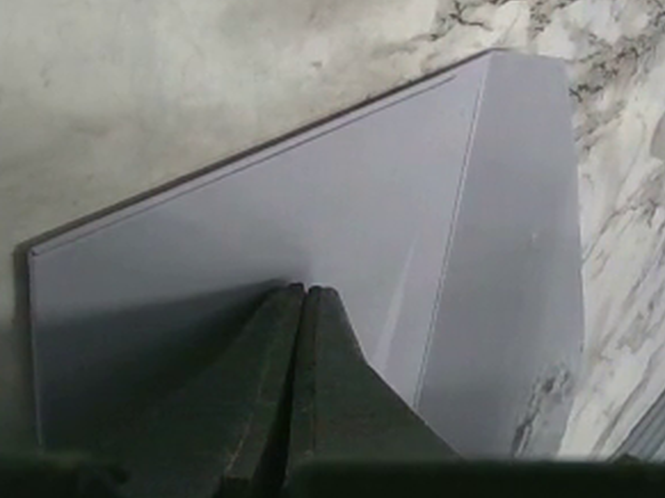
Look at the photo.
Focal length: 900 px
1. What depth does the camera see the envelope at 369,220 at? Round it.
Roughly 17 cm.
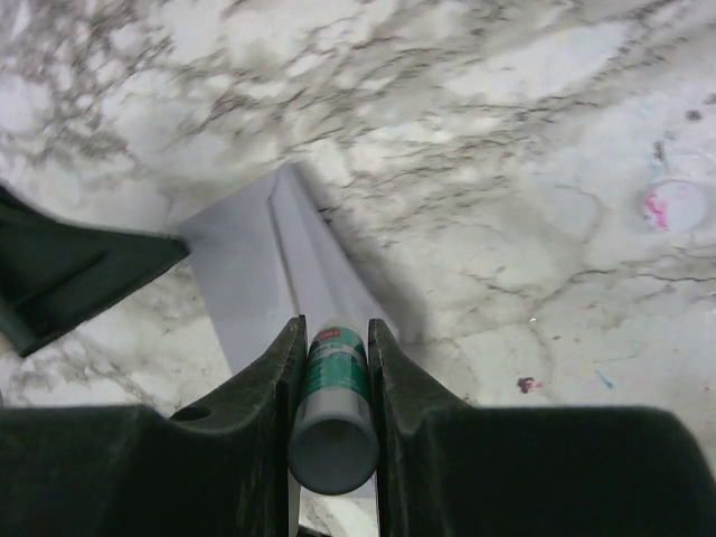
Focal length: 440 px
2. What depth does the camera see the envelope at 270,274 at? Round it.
Roughly 29 cm.
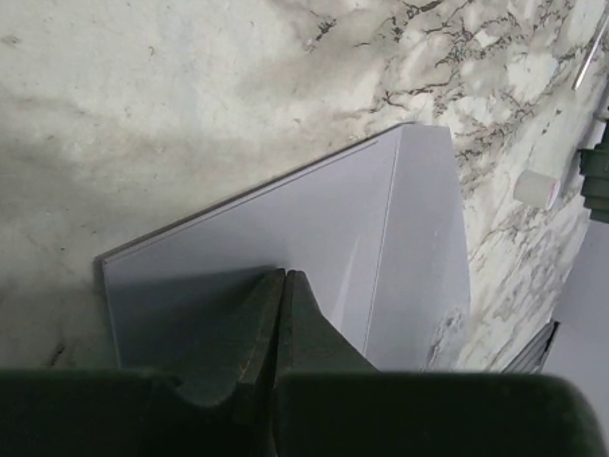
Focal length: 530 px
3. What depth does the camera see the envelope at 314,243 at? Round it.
Roughly 16 cm.
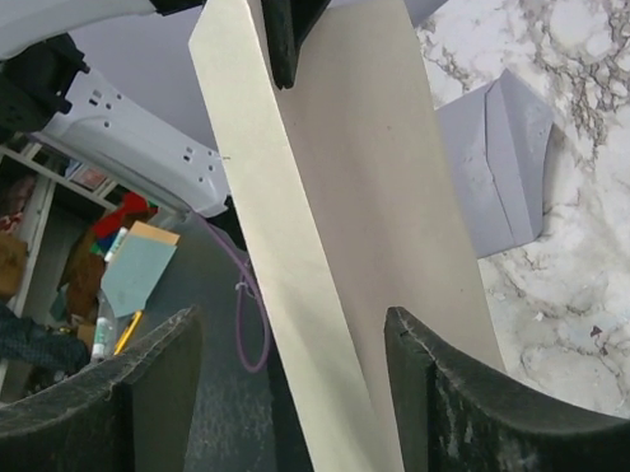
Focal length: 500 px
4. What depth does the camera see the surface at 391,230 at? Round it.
Roughly 19 cm.
